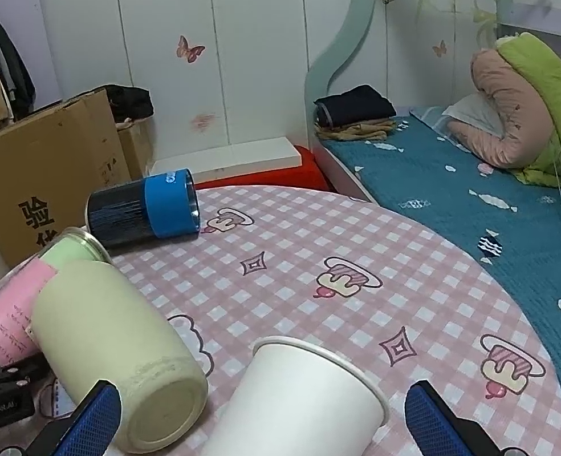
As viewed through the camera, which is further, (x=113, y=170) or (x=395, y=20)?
(x=395, y=20)

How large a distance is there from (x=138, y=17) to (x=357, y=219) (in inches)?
57.85

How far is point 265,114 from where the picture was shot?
1618 mm

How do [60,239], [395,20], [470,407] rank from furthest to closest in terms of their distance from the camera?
[395,20] → [60,239] → [470,407]

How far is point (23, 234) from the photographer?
35.71 inches

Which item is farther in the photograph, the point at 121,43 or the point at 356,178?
the point at 121,43

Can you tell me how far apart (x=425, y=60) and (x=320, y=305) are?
1.770 metres

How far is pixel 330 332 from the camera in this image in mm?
233

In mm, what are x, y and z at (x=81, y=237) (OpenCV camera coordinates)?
(-164, 2, 259)

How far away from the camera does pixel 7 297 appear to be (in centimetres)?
19.3

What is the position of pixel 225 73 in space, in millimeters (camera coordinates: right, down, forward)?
(-236, -710, 1482)

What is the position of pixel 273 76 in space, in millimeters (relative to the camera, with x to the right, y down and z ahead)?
(-22, -705, 1532)

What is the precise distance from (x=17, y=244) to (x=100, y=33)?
0.982 metres

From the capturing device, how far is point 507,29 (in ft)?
4.620

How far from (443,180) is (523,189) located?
0.318 metres

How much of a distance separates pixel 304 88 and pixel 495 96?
2.830ft

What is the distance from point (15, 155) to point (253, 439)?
1037 mm

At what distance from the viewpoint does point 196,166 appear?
4.710ft

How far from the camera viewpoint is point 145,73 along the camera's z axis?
139.8cm

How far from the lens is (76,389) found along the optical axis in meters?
0.136

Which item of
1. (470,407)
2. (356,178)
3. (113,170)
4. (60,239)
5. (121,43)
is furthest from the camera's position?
(121,43)

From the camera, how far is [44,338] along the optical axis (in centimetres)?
16.0

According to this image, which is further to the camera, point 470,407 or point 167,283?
point 167,283
